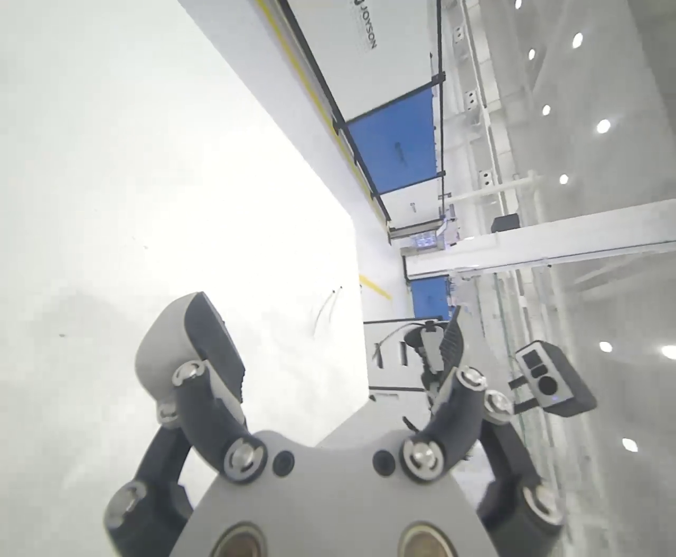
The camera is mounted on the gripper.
What's the camera depth reading for the spot at (408,202) in m? 3.41
Which of the spot at (297,319) and the spot at (567,117) is the camera farther from? spot at (567,117)
So how far away from us is the spot at (186,212) in this picture in m? 0.26
i need the depth for the spot at (398,293)
(in m) 4.20
If I drew a straight line from the spot at (186,212) to the spot at (408,202), how long would it be in m? 3.60
is the camera less than 2.1 metres away from the spot at (433,198)
Reply YES or NO. NO
